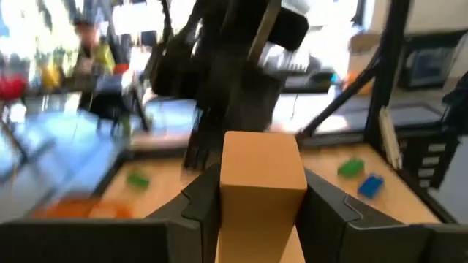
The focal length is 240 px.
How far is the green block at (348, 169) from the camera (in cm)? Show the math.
Actual size: about 7.2 cm
Endpoints: (340, 175), (363, 161)
Apparent size = sqrt((363 - 340)^2 + (175 - 161)^2) = 27 px
Distance from the camera = focal length * actual size / apparent size = 240 * 7.2 / 27 = 64.0 cm
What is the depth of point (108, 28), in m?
3.061
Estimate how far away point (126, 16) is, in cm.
302.1
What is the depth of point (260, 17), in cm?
20.3
